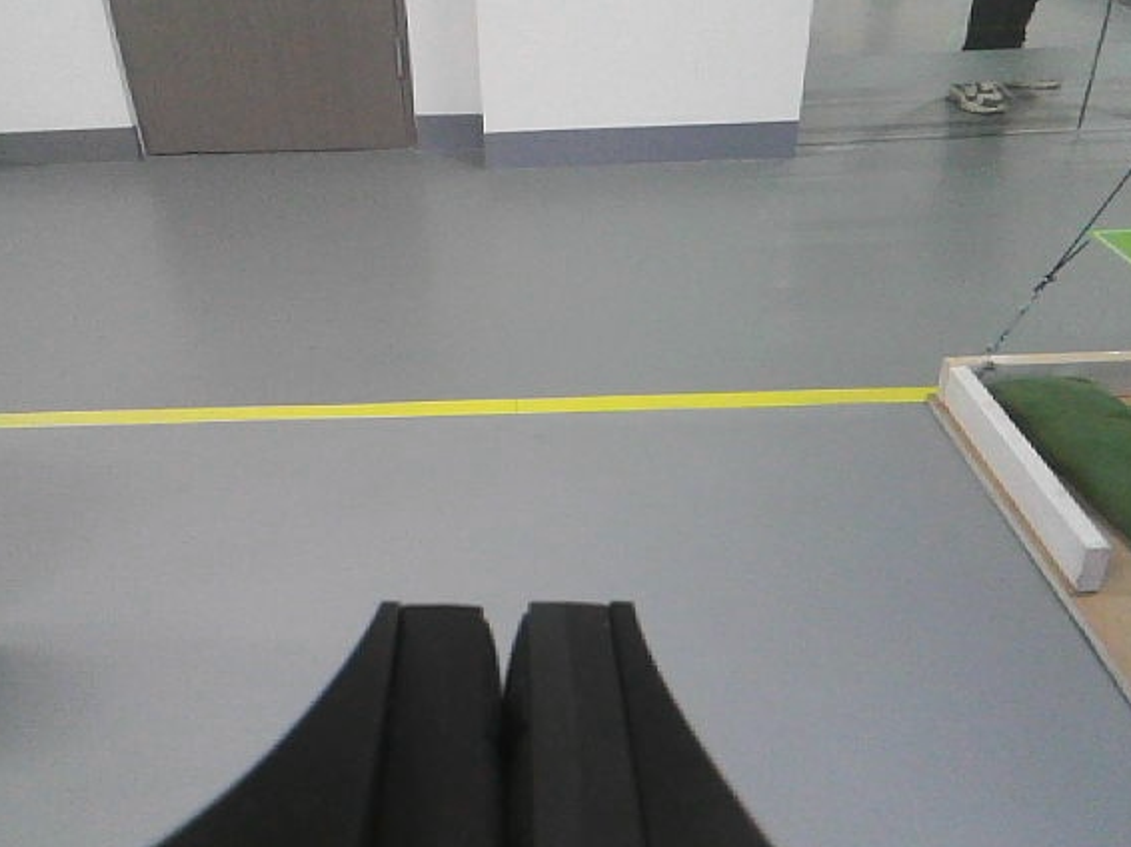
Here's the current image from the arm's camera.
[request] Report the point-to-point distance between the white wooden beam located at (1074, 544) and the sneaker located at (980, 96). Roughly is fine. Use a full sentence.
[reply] Measured point to point, the white wooden beam located at (1074, 544) and the sneaker located at (980, 96) are 242cm apart.
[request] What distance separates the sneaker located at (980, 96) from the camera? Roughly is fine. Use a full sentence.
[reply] From where the picture was taken, the sneaker located at (980, 96) is about 327cm away.
